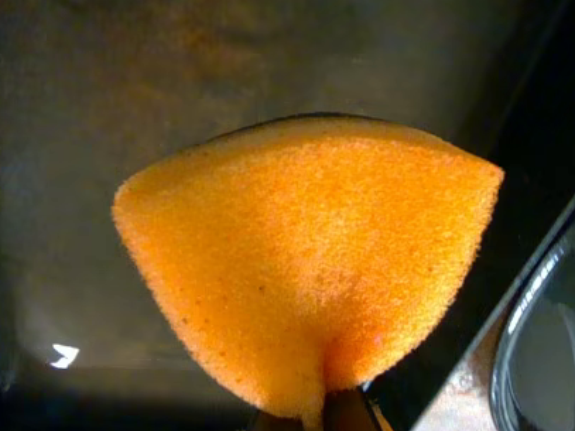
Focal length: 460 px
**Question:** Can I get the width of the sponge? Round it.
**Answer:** 0.05 m

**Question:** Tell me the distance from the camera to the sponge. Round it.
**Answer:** 0.07 m

